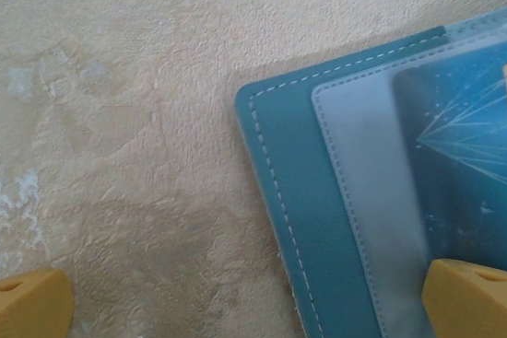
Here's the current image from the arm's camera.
Question: distance left right from fingers to the wallet? I need it in metres. No need to be exact. Reply in plain English.
Answer: Seen from the wrist camera, the wallet is offset from the fingertips by 0.04 metres right.

Question: How far should I advance the hand so its fingertips are level with the wallet? I need it in metres. No need to be exact. Reply in plain English.
Answer: The approach-axis offset between the TCP and the wallet is 0.01 metres.

Question: Vertically, in the tool's frame, how far is it from the tool tip's line to the wallet? I need it in metres. No need to be exact. Reply in plain English.
Answer: In the eye-in-hand camera, the up/down gap between the gripper's aim and the wallet is 0.03 metres up.

